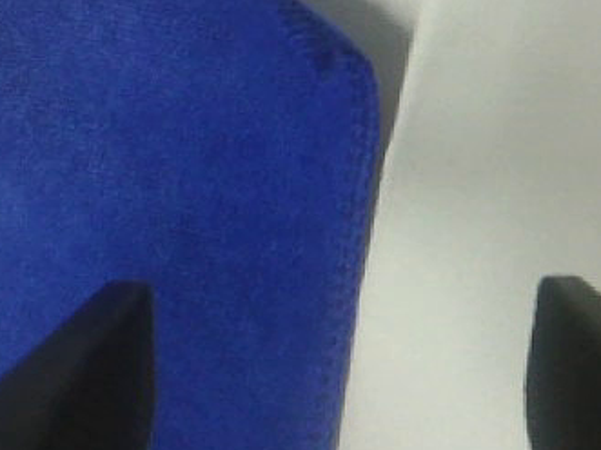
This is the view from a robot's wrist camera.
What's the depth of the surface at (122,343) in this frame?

10.7 cm

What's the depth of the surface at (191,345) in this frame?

21.0 cm

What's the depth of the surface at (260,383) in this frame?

20.7 cm

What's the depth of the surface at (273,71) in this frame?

18.4 cm

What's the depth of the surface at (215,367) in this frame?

21.0 cm

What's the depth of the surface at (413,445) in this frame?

19.9 cm

